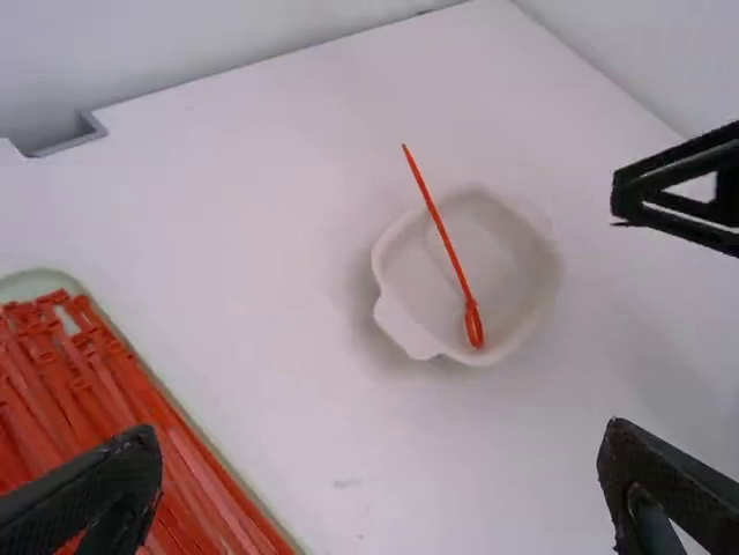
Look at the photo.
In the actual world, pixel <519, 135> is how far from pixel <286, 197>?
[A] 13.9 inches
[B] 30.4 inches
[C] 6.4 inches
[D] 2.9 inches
A
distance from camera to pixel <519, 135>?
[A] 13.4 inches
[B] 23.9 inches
B
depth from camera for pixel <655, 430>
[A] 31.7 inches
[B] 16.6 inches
B
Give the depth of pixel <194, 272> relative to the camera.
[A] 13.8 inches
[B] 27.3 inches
A
